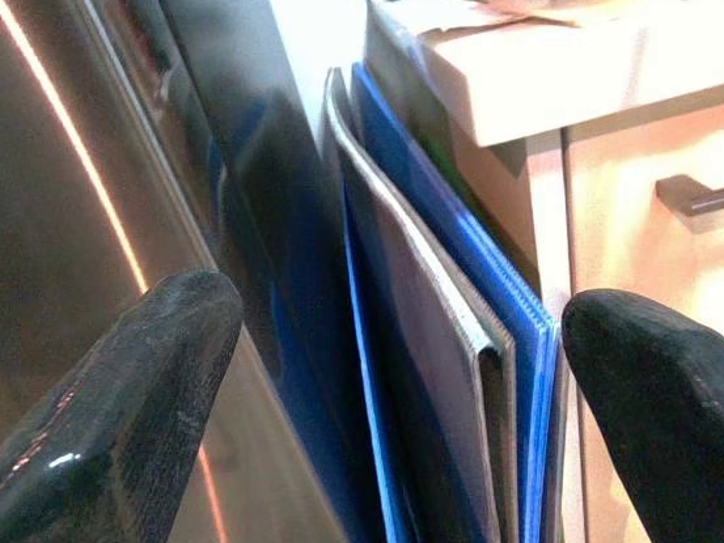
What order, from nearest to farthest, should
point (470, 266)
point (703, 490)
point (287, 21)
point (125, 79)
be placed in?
point (703, 490), point (125, 79), point (470, 266), point (287, 21)

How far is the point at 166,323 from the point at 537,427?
0.19 metres

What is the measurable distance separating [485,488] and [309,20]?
0.64 meters

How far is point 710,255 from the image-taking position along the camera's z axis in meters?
0.29

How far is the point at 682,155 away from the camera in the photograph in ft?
0.85

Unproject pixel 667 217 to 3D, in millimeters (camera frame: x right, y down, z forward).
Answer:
(161, -28, 278)

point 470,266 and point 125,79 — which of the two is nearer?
point 125,79

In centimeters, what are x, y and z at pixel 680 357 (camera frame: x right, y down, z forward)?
(4.2, 1.1, 7.0)

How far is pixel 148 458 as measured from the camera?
6.6 centimetres

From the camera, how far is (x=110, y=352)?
0.07 meters

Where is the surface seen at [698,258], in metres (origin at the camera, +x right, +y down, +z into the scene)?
(0.187, -0.007, 0.292)

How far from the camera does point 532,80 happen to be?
8.98 inches

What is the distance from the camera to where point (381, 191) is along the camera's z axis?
0.35 m

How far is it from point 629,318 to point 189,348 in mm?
67

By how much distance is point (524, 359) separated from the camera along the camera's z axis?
217mm

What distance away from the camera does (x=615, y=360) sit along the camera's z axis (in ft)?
0.28

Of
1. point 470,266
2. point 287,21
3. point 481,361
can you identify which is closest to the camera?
point 481,361

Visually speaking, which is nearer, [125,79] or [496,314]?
[125,79]

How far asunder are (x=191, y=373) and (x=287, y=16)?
2.336ft

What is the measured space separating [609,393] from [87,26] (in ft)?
0.55

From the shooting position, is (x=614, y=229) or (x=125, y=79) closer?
(x=125, y=79)

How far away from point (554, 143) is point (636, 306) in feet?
0.64

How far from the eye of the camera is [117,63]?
163 mm
